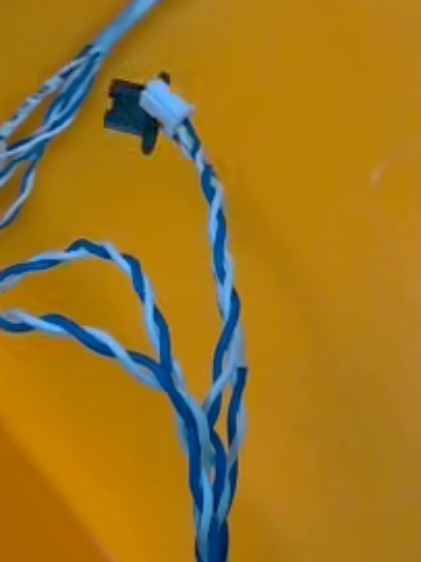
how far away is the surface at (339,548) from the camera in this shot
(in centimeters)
23.8
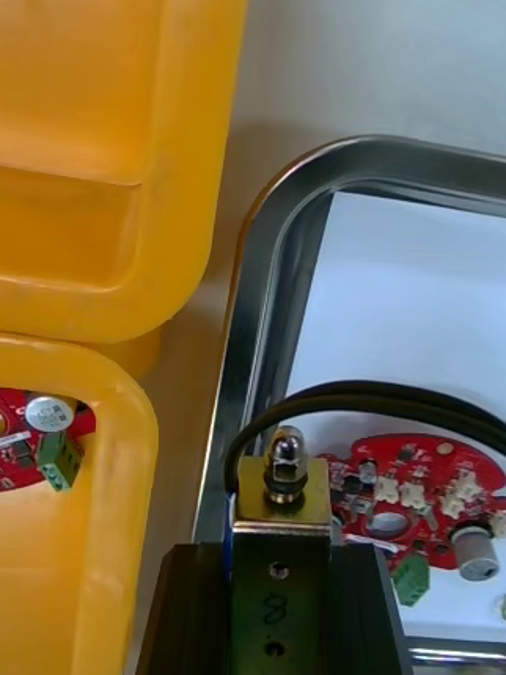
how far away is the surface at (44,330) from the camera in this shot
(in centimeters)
14.8
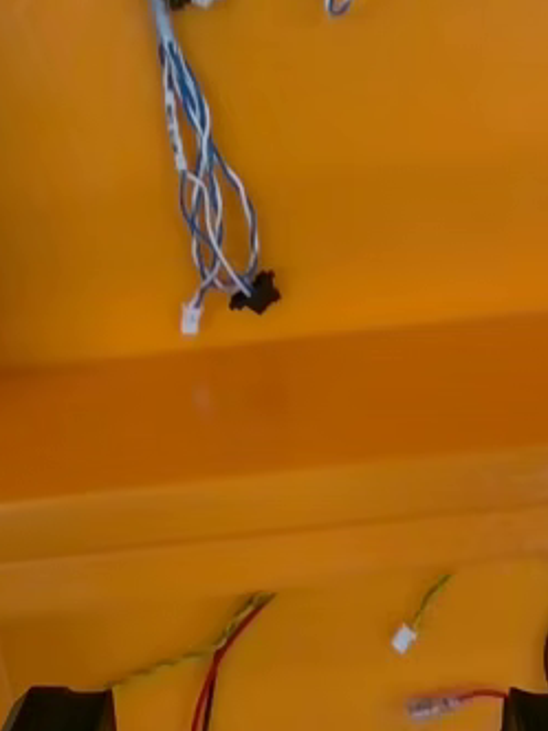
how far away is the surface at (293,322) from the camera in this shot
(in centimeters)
24.8
